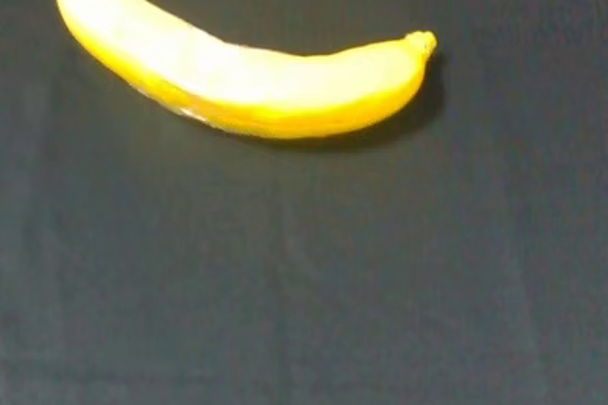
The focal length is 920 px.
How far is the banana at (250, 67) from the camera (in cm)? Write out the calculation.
Actual size ≈ 17.2 cm
Edge pixels: (73, 37), (413, 96)
Size in pixels = √((413 − 73)² + (96 − 37)²) = 345 px
Depth = focal length × actual size ÷ size in pixels = 920 × 17.2 ÷ 345 = 45.9 cm
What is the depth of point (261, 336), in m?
0.400
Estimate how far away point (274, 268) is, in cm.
41.3
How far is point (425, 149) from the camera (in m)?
0.429
